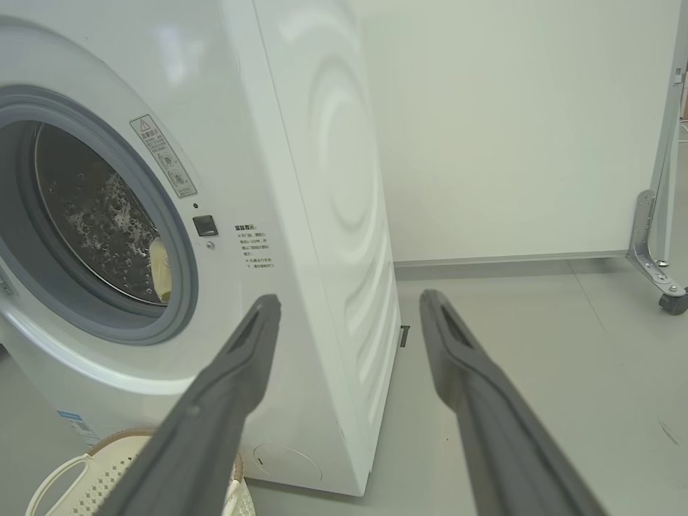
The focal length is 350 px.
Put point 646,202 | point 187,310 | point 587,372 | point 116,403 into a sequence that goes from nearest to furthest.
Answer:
point 187,310 → point 116,403 → point 587,372 → point 646,202

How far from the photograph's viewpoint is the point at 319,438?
0.458m

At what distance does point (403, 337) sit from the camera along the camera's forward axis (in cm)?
84.9

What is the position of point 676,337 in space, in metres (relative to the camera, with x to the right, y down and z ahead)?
(0.681, 0.163, 0.693)

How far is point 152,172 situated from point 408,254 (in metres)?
0.785

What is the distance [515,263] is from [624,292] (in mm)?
285

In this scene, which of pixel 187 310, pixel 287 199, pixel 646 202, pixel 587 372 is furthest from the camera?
pixel 646 202

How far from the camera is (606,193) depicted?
833mm

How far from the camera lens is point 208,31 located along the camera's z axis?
0.826 feet

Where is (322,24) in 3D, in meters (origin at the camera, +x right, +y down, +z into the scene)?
(-0.024, -0.263, 0.393)

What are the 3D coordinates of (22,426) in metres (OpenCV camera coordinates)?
(-0.774, 0.407, 0.833)

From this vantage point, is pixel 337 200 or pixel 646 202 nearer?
pixel 337 200

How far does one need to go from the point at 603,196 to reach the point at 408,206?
0.470 meters

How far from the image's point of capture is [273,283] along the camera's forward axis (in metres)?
0.347

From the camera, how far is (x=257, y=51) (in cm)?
27.9

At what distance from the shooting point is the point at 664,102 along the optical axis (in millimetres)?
724

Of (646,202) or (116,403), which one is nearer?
(116,403)

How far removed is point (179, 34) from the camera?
25.8 cm

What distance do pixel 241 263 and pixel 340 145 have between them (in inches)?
7.97

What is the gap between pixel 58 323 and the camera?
1.708ft

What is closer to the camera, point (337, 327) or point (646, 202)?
point (337, 327)

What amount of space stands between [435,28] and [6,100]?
29.95 inches

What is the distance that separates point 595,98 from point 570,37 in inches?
5.60
